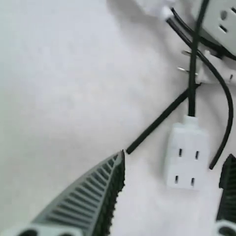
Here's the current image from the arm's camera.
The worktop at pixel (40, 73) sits 170 mm from the camera.
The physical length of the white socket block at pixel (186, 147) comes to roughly 55 mm.
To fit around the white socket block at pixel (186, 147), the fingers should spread 31 mm.
